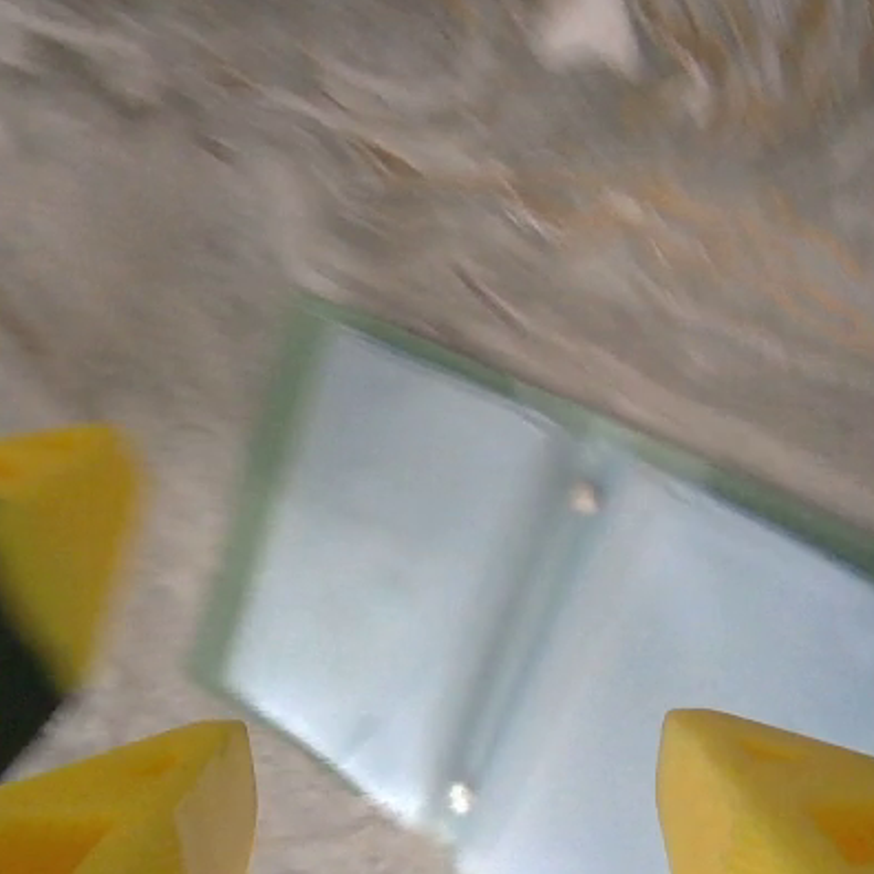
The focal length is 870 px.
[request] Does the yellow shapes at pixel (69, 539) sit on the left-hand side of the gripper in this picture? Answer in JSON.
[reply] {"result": true}
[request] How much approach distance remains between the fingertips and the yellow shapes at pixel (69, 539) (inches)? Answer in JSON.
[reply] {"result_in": 1.5}
